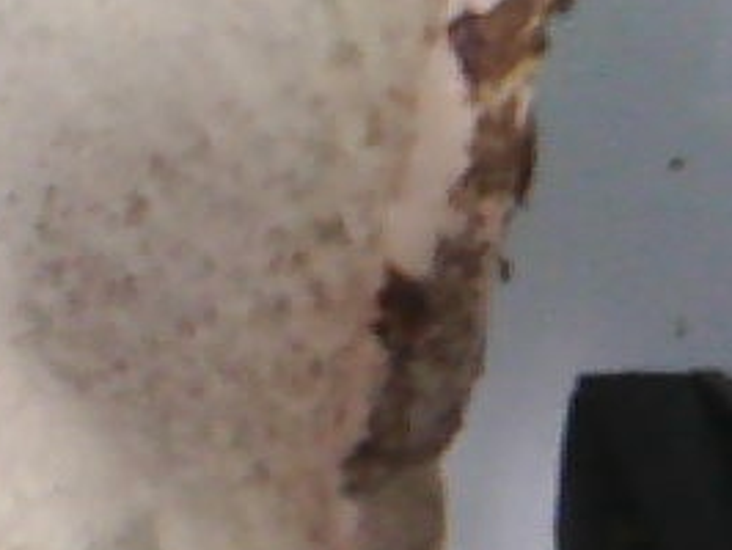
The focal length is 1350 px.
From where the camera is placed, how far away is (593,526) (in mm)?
111

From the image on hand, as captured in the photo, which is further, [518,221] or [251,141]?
[518,221]

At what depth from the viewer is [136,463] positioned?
5.50 inches

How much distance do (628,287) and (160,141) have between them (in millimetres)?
54

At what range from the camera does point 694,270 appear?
0.15 metres

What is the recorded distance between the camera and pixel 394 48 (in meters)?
0.11

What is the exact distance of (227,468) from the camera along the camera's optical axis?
0.13 m

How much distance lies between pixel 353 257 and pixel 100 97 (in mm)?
37

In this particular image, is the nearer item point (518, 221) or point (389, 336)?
point (389, 336)

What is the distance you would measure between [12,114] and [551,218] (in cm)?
6.2

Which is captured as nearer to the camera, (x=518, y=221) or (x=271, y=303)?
(x=271, y=303)

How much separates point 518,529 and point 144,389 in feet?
0.17

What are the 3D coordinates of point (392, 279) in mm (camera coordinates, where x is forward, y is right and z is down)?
(118, 2, 0)

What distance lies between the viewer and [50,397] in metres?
0.15

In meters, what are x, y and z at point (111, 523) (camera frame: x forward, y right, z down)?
(0.143, -0.026, 0.026)

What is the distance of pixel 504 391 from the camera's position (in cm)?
16.4

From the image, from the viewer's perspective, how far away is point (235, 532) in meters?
0.13

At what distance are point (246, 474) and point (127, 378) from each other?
1.8cm

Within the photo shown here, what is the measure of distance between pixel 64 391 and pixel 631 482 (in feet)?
0.22

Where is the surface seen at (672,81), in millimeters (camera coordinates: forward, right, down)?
(147, 32, -21)

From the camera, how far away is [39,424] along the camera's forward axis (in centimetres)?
15.0
